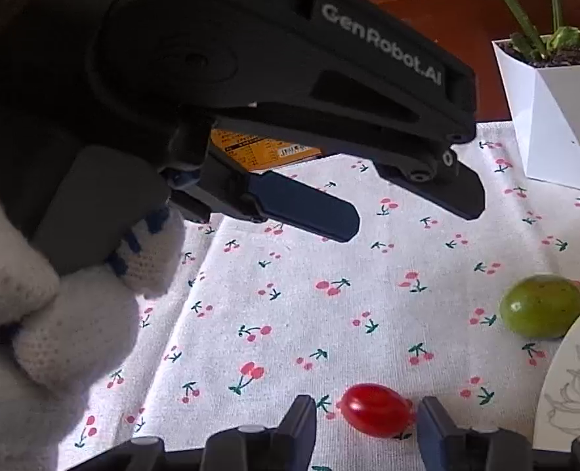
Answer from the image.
camera to the spot at pixel [497, 370] distance pls
I need it in cm.
=> 17.8 cm
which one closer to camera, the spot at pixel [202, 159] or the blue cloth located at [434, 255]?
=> The camera can't see the blue cloth from here.
Let me know the depth of the cherry-print cloth located at [271, 311]. I need it in cm.
=> 25.0 cm
the depth at the spot at pixel [134, 453], in cm?
=> 8.1 cm
